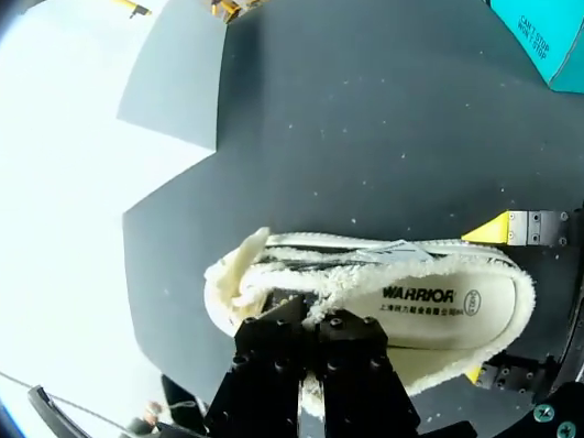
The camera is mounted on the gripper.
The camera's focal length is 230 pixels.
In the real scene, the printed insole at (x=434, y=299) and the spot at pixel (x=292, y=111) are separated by 21.5 cm, point to point.
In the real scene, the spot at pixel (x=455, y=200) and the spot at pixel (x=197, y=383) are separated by 43.6 cm, point to point.
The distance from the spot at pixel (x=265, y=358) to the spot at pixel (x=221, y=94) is 32.8 cm.
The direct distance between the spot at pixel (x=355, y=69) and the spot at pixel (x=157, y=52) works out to 23.8 cm.
